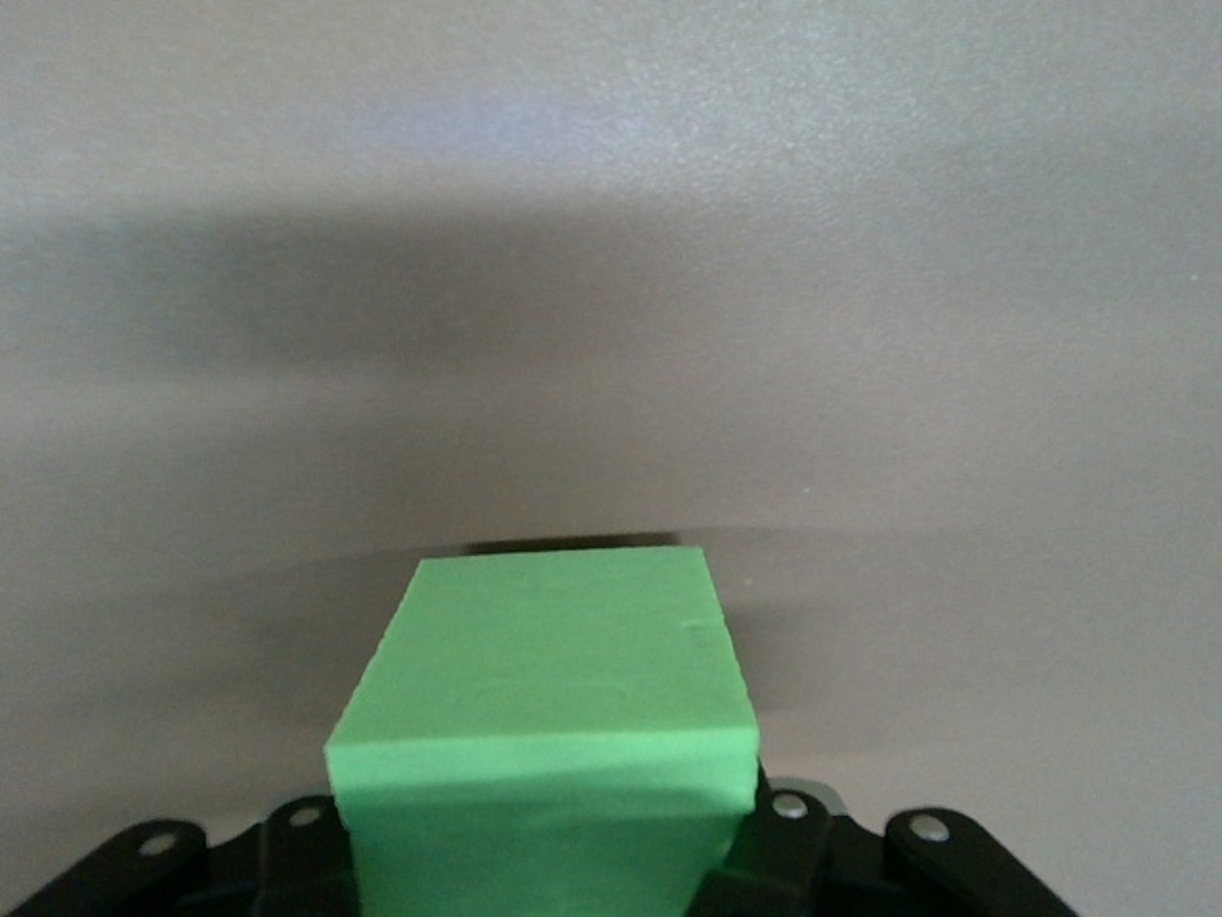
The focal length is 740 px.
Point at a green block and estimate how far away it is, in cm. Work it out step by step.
Location: (545, 744)
Edges: (335, 732), (757, 732)
Size in pixels = 757 − 335 = 422 px
Actual size ≈ 5.9 cm
Distance = focal length × actual size / size in pixels = 740 × 5.9 / 422 = 10.3 cm
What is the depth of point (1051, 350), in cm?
15.3
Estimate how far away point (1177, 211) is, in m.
0.144
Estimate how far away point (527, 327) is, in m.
0.147
